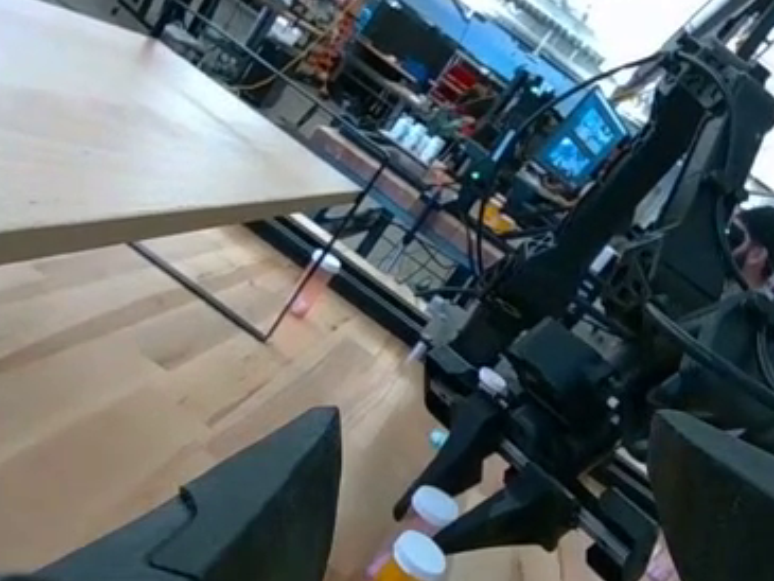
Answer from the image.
1. left/right + up/down from the gripper's centerline to the orange bottle seen at 414,569
Give it in centimeters.
2.5 cm left, 16.0 cm down
2. Along the tool's pointing axis, how far past the tip is the orange bottle seen at 414,569 in centimeters?
16.4 cm
